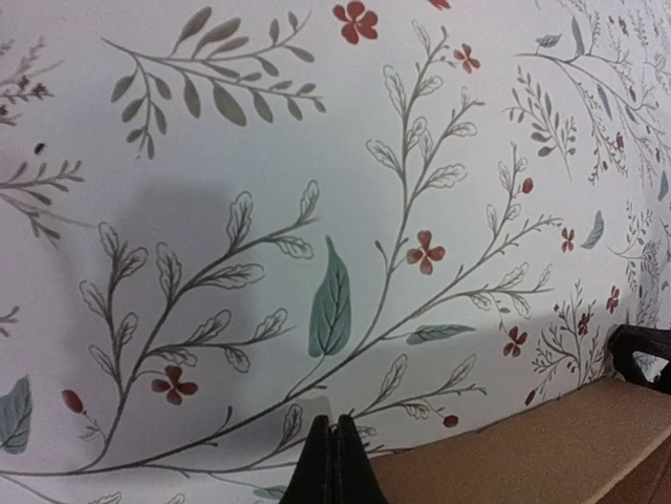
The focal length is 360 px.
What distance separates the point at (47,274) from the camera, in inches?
Approx. 3.0 in.
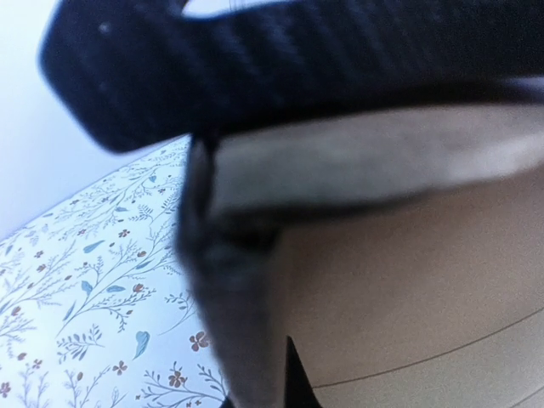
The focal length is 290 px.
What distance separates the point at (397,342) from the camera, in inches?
Approx. 6.8 in.
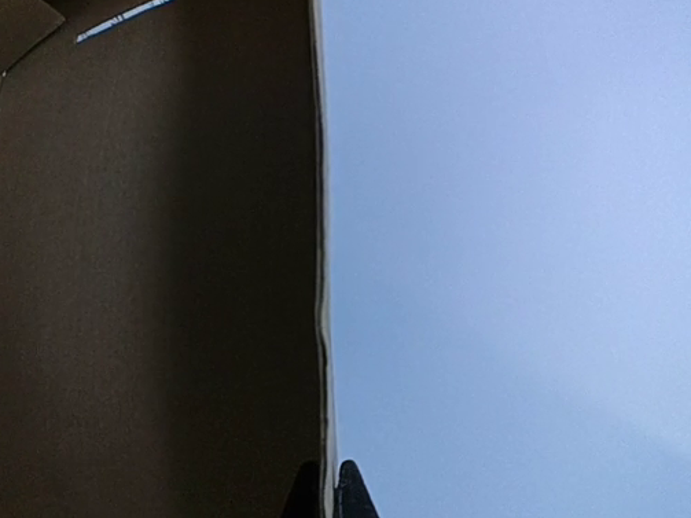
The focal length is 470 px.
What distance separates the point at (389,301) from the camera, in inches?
Approx. 24.1 in.
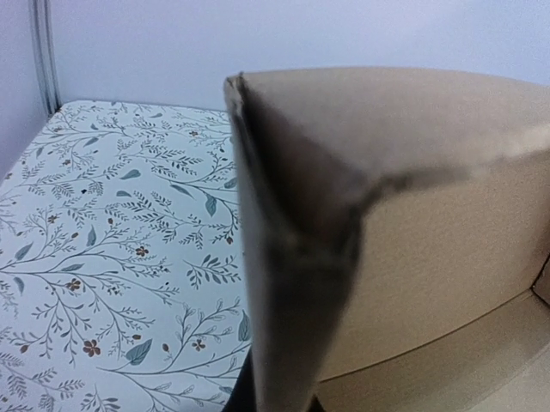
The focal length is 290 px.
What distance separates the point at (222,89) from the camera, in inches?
Approx. 20.7 in.
